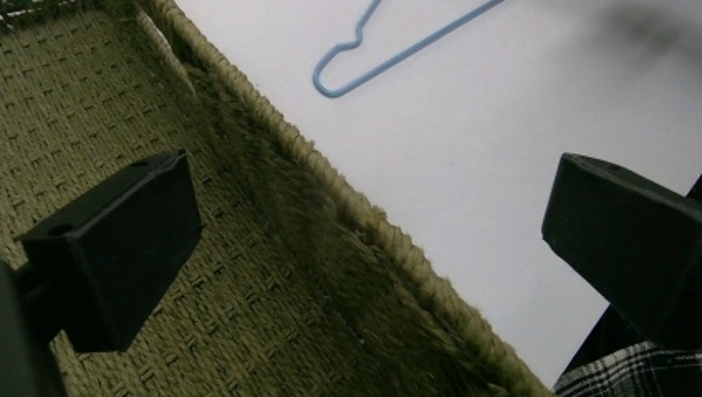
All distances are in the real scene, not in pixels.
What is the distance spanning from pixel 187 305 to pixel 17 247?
9.5cm

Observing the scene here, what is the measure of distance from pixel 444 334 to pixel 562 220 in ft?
0.131

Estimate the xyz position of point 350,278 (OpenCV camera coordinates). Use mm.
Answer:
(0, 26, 115)

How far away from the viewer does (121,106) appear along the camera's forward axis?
23.8 centimetres

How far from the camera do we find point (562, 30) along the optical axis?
0.355 metres

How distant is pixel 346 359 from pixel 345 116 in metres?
0.162

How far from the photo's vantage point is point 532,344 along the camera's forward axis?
189mm

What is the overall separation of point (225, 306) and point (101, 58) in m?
0.211

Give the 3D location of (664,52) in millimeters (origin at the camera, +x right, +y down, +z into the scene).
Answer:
(315, -146, 355)

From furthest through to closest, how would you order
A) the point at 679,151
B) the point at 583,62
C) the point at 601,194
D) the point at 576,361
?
the point at 583,62, the point at 679,151, the point at 576,361, the point at 601,194

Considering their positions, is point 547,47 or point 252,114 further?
point 547,47

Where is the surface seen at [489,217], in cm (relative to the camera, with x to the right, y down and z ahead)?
(8.9, 1.3, 22.9)

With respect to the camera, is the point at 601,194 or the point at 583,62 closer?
the point at 601,194

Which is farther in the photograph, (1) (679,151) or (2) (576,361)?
(1) (679,151)

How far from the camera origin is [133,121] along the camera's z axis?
0.235 metres

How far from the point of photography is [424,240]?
0.704ft

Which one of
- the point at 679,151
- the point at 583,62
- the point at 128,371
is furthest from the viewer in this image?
the point at 583,62

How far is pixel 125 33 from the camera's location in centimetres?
27.4

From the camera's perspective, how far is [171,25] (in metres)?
0.115

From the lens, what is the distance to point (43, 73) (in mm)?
246

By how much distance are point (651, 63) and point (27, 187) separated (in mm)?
509

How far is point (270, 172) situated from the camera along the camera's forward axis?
123 millimetres

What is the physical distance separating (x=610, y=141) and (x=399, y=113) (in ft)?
0.555
